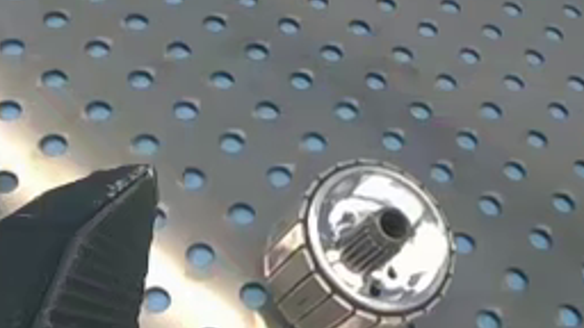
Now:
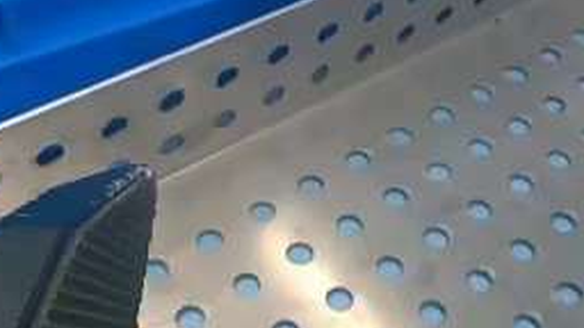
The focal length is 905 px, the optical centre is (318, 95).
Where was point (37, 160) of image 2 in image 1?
out of view
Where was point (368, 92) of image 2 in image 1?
out of view
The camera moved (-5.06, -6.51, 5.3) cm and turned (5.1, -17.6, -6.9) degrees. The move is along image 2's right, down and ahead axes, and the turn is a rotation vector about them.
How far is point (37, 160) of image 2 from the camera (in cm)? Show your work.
Same point in image 1: out of view, so can't triangulate
Depth by eye ≈ 20.5 cm
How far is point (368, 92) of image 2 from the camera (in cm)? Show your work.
Same point in image 1: out of view, so can't triangulate
Depth by eye ≈ 25.7 cm
